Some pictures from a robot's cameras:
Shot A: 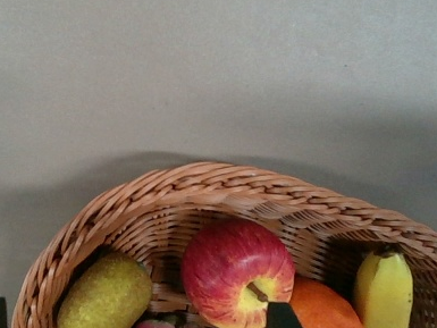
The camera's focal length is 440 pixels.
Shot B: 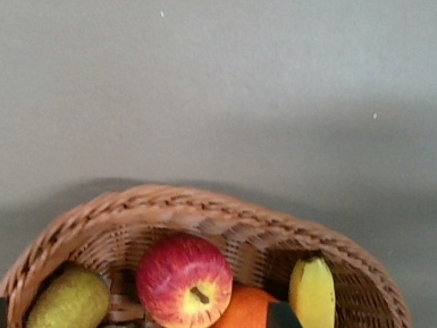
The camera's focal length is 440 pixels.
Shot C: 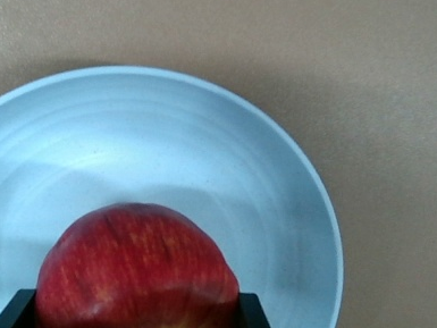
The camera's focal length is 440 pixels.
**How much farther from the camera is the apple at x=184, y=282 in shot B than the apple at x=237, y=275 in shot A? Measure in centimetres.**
4.2cm

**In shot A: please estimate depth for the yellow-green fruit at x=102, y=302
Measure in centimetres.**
Approximately 26.1cm

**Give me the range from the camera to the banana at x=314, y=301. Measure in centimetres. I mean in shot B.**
Approximately 35.7cm

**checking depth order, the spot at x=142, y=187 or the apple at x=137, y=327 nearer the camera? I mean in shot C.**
The apple at x=137, y=327

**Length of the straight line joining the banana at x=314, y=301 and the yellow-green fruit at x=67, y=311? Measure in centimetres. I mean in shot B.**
Approximately 18.9cm

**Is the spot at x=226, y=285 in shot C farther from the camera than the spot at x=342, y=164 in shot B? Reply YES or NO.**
NO

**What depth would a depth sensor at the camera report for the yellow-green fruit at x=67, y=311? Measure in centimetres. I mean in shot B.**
Approximately 29.6cm

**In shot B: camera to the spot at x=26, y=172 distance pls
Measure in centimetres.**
Approximately 33.8cm

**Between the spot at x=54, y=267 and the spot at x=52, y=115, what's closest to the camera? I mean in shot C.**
The spot at x=54, y=267

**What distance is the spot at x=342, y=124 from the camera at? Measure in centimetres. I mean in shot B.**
Approximately 40.6cm

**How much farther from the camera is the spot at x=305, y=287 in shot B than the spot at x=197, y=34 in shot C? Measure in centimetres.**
15.5cm

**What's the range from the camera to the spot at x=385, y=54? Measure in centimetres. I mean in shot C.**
Approximately 22.1cm

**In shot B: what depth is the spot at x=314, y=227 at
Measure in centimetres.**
Approximately 34.5cm

